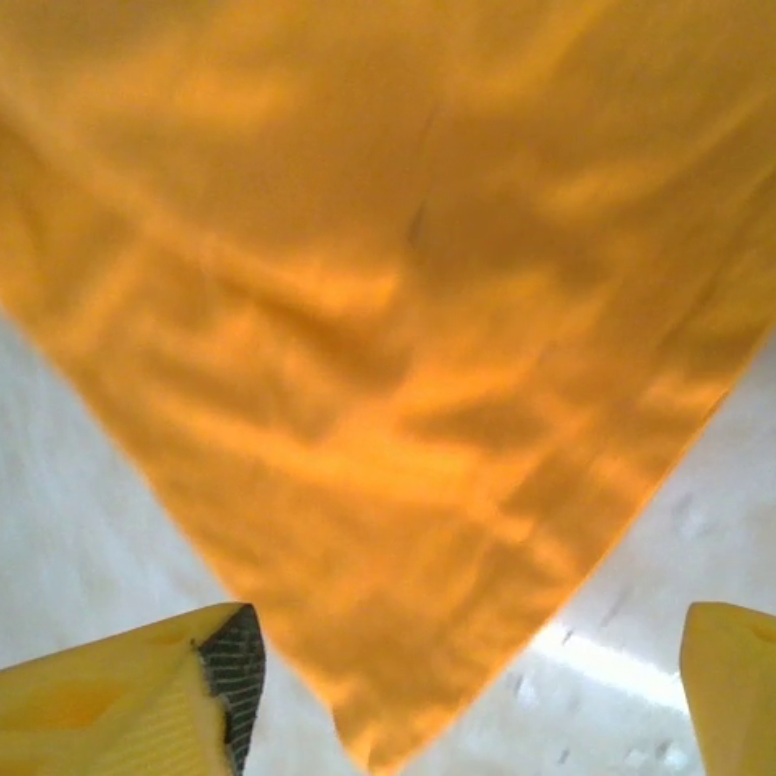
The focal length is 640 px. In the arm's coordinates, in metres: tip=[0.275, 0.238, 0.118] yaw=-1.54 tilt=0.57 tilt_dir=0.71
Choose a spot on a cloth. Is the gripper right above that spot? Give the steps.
Cloth: at (404, 278)
Spot straight below the gripper: (596, 507)
Offset right in the image ≈ -0.060 m
Offset up in the image ≈ 0.071 m
Image right, in the arm's axes = (cos(yaw), sin(yaw)) = (cos(-1.54), sin(-1.54)) = (0.031, -1.000)
Image up, in the arm's axes = (-sin(yaw), cos(yaw)) = (1.000, 0.031)
Move = offset right * image right + offset up * image up = -0.060 * (0.031, -1.000) + 0.071 * (1.000, 0.031) = (0.069, 0.062) m
Goal = tip + move = (0.275, 0.238) + (0.069, 0.062) = (0.344, 0.300) m
Length of the move = sqrt(0.069^2 + 0.062^2) = 0.093 m
Lined up (within 0.02 m)? 0.093 >= 0.02, so no
